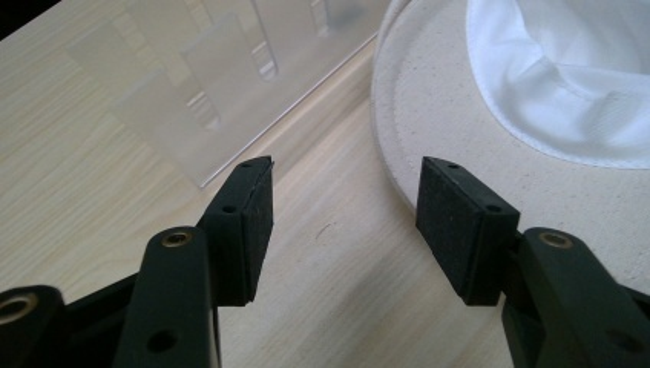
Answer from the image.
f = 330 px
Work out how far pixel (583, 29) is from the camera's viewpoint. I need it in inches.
6.1 inches

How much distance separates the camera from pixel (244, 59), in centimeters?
15.3 centimeters

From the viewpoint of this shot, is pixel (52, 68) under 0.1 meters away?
No

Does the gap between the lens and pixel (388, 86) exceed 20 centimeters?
No

